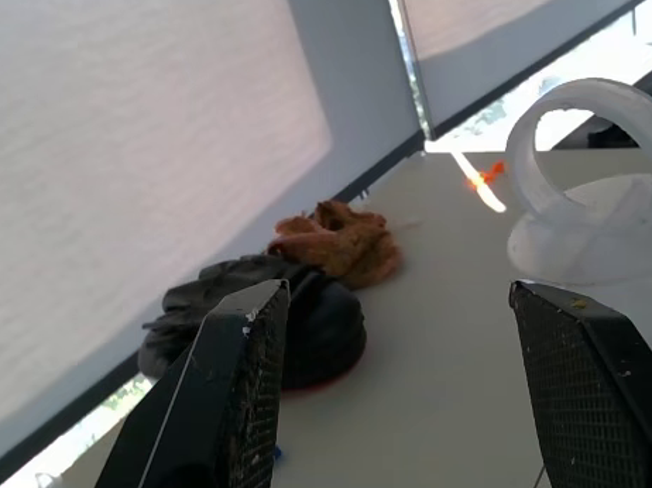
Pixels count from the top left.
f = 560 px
How far into the scene is point (321, 212), counting from the camera? Reply in plain English.

Point (321, 212) lies at roughly 72.8 centimetres from the camera.

How far into the scene is point (106, 267), counting from the camera? Reply in plain English.

Point (106, 267) lies at roughly 73.6 centimetres from the camera.

How far into the scene is point (301, 27), counting from the camera? Reply in plain English.

Point (301, 27) lies at roughly 93.2 centimetres from the camera.

How far into the scene is point (98, 357), counting from the camera? Reply in plain English.

Point (98, 357) lies at roughly 73.8 centimetres from the camera.

How far into the scene is point (421, 47), counting from the camera? Reply in plain English.

Point (421, 47) lies at roughly 116.5 centimetres from the camera.

How far into the scene is point (2, 109), counting from the camera? Reply in plain English.

Point (2, 109) lies at roughly 63.5 centimetres from the camera.

What's the distance from my viewpoint to point (323, 174)? Reply in plain English.

Point (323, 174) appears at a camera distance of 100.7 centimetres.

Measure the straight-line distance from point (301, 27) to point (323, 174). Reply in plain English.

From point (301, 27) to point (323, 174) it is 25.0 centimetres.

